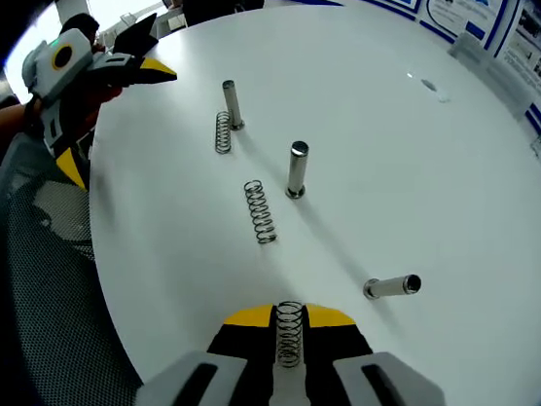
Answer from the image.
estimated 3D distance, the held spring at (288,333) to pixel (394,305) = 8.7cm
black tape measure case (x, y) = not in this picture
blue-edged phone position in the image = no blue-edged phone in view
distance camera to pixel (123,155) = 21.3cm
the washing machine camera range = not in this picture
